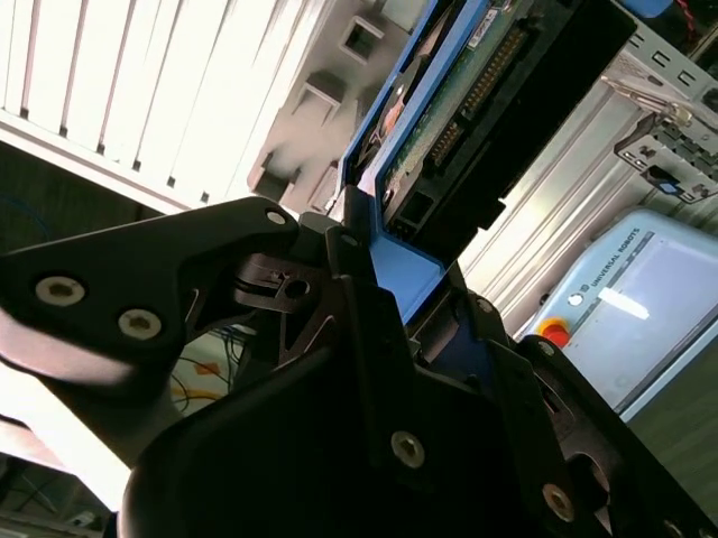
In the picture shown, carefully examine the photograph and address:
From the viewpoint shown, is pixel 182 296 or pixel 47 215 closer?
pixel 182 296

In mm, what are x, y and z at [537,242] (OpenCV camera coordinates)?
(214, -28, 525)

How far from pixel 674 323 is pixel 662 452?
1.942 m

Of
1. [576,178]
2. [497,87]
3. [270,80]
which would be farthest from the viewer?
[576,178]

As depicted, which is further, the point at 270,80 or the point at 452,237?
the point at 270,80

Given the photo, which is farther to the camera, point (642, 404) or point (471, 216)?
point (642, 404)

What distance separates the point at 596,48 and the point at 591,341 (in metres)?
0.536

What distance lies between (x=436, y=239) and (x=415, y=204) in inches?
0.49

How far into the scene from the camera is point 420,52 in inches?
7.81

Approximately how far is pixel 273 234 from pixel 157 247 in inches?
1.07

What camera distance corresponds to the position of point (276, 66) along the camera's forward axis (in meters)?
0.432

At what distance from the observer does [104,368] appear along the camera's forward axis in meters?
0.064

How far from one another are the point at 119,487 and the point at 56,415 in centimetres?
1.4

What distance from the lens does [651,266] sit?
1.645 ft

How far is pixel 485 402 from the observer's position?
0.091 metres

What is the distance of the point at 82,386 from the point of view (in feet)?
0.216

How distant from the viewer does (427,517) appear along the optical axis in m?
0.064

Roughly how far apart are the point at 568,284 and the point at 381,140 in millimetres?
399

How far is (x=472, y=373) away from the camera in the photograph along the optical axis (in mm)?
103

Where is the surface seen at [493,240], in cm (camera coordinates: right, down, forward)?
(16.0, -3.1, 52.6)

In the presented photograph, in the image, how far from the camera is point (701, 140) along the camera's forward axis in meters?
0.333

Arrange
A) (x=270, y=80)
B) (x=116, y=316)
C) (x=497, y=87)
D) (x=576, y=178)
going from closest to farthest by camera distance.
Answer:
(x=116, y=316), (x=497, y=87), (x=270, y=80), (x=576, y=178)

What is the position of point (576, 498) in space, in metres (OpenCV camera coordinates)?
(0.037, 0.039, 0.074)
